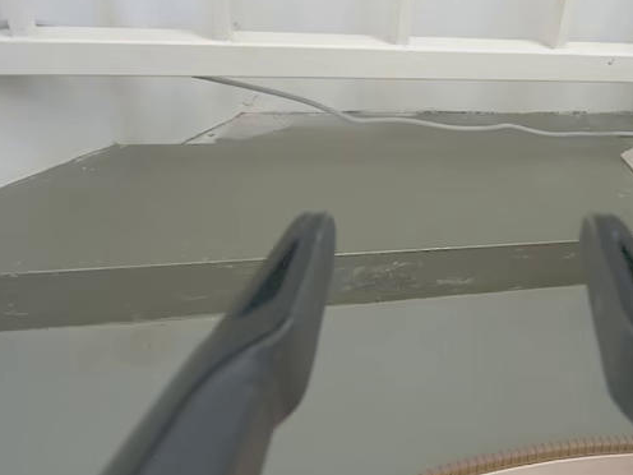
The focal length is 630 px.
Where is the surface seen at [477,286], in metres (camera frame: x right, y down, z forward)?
(0.189, 0.058, 0.720)

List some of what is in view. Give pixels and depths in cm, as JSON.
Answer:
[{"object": "white railing", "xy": [309, 55], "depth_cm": 67.6}]

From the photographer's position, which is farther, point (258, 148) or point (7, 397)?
point (258, 148)

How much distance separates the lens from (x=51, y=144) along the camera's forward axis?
80.0cm

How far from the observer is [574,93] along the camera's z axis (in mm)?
937

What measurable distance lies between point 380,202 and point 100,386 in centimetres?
35.1

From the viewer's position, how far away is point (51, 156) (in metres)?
0.807

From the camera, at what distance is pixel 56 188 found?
0.782 meters

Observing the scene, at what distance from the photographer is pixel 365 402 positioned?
2.037ft

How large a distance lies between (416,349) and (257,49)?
1.180ft

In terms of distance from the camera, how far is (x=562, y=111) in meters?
0.950

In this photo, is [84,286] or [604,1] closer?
[84,286]

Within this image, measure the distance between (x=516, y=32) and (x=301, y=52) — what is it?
43.2 centimetres

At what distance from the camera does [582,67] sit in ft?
2.281

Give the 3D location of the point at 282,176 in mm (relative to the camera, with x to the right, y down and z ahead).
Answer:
(-40, -77, 804)

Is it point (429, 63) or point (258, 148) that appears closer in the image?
point (429, 63)

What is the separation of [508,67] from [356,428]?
42.8cm

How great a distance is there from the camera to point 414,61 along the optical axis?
682mm
